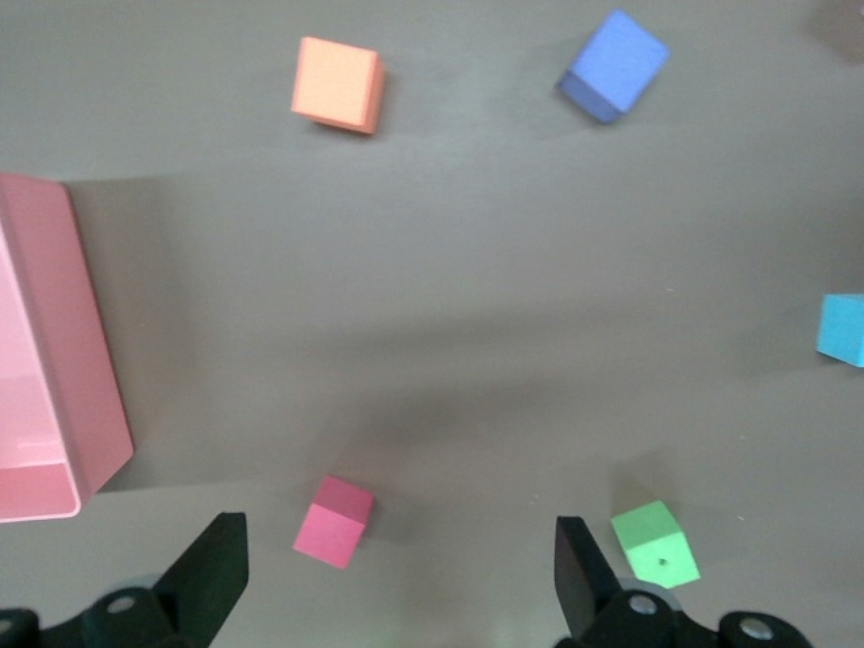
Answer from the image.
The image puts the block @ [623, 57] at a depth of 42.5 centimeters.
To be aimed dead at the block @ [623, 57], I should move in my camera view up.
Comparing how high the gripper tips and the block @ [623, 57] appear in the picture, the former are lower.
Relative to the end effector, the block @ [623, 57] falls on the right.
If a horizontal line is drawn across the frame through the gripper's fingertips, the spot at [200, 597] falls below it.
